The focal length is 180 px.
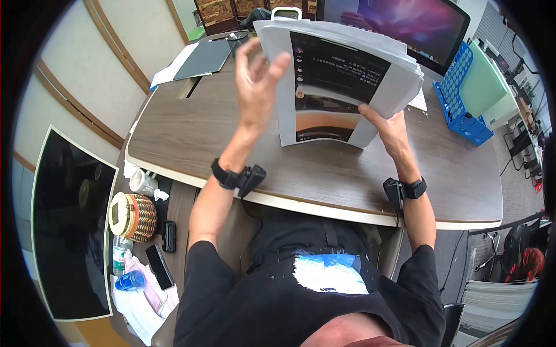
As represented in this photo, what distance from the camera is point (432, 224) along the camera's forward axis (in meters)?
0.292

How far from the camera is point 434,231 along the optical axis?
295mm

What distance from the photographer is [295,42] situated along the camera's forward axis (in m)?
0.193

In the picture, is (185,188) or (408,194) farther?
(185,188)

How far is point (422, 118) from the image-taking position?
46.4 centimetres

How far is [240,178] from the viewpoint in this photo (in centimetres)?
32.4

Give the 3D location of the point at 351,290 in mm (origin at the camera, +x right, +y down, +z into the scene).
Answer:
(120, 203, 254)

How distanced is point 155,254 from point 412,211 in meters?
0.790

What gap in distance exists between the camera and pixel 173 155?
456mm

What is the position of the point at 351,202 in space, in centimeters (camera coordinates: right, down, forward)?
(15.6, 6.1, 38.9)

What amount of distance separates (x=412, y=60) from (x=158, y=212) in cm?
76.9

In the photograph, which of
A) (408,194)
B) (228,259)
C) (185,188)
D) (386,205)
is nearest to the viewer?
(408,194)

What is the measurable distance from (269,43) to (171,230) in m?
0.593

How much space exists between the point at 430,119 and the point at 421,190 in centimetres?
39.8

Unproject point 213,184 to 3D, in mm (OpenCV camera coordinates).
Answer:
(-124, 14, 295)

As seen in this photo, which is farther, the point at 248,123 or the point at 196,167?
the point at 196,167

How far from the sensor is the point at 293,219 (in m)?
0.442

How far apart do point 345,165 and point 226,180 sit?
28.7 cm

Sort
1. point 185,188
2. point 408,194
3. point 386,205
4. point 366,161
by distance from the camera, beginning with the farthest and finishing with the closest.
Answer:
point 185,188, point 366,161, point 386,205, point 408,194

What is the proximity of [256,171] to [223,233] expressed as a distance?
28.3cm

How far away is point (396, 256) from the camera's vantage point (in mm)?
446

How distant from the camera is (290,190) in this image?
1.349ft
